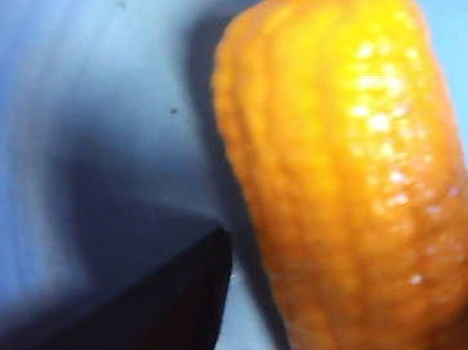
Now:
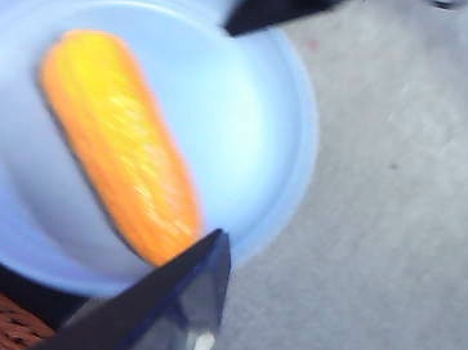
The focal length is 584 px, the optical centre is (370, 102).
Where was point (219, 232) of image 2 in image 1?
on the gripper
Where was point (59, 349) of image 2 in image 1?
on the gripper
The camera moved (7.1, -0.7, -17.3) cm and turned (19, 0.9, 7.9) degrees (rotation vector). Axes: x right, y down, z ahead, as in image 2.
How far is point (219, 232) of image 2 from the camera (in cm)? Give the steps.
Match in image 1: it moves with the camera, so can't triangulate
Estimated depth ≈ 12.0 cm
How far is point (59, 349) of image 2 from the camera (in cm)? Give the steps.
Match in image 1: it moves with the camera, so can't triangulate
Estimated depth ≈ 7.8 cm
